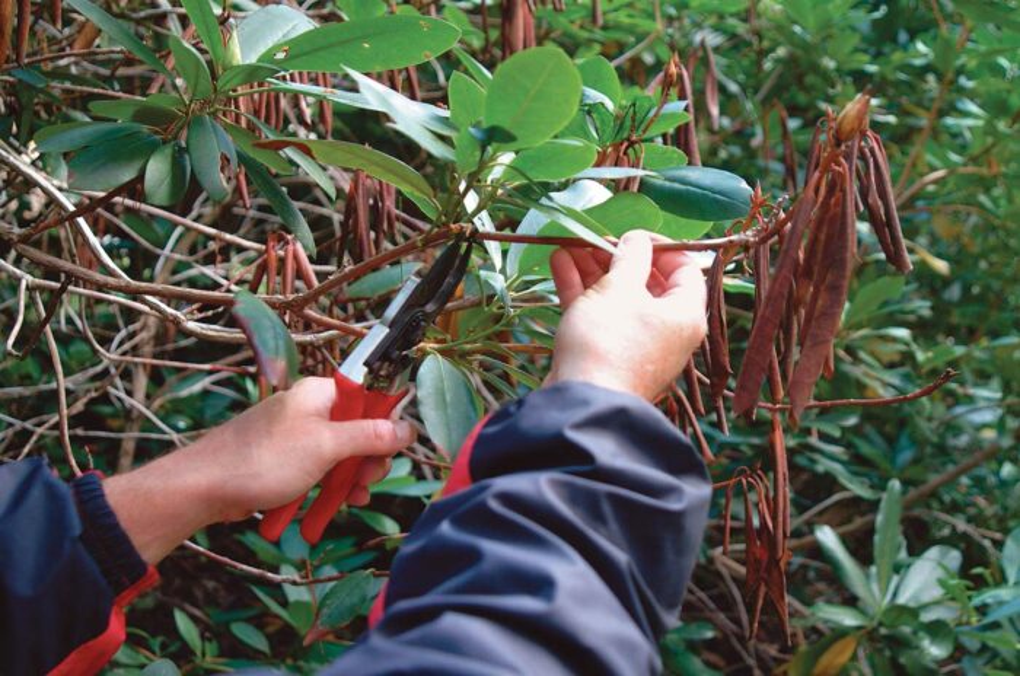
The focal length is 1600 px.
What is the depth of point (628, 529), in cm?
82.7
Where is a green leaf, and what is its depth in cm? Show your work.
Position in the image: (365, 44)
Opposite edges: (258, 57), (459, 34)
Size in the image = sqrt((459 - 258)**2 + (57 - 34)**2) = 202 px
Actual size ~ 13.4 cm
Depth = focal length * actual size / size in the image = 1600 * 13.4 / 202 = 106.1 cm
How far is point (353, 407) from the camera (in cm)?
96.7
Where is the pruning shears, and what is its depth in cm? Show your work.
Position in the image: (378, 380)
Opposite edges: (273, 541), (459, 235)
Size in the image = sqrt((459 - 273)**2 + (541 - 235)**2) = 358 px
Actual size ~ 21.5 cm
Depth = focal length * actual size / size in the image = 1600 * 21.5 / 358 = 96.1 cm
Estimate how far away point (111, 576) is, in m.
0.927
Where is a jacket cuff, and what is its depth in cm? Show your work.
Position in the image: (107, 535)
Opposite edges: (79, 477), (128, 587)
Size in the image = sqrt((128 - 79)**2 + (587 - 477)**2) = 120 px
Actual size ~ 7.0 cm
Depth = focal length * actual size / size in the image = 1600 * 7.0 / 120 = 93.3 cm
